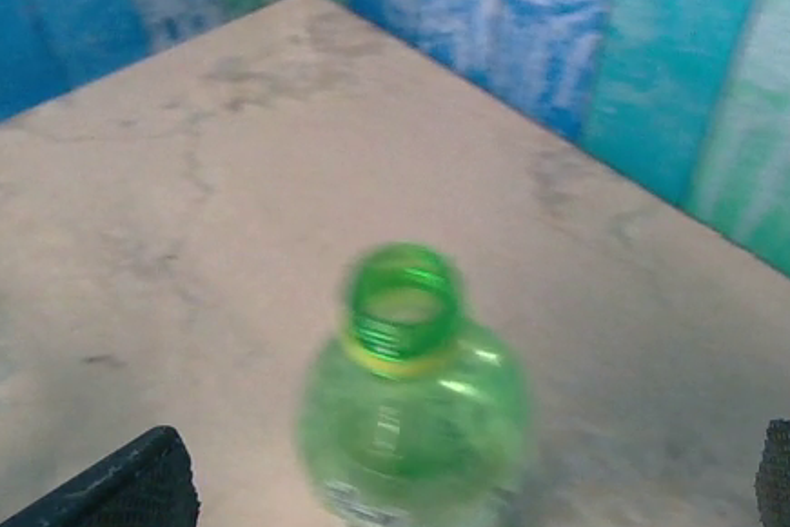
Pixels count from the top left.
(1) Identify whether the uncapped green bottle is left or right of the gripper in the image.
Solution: Left.
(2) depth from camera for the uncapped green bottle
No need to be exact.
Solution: ~18 cm.
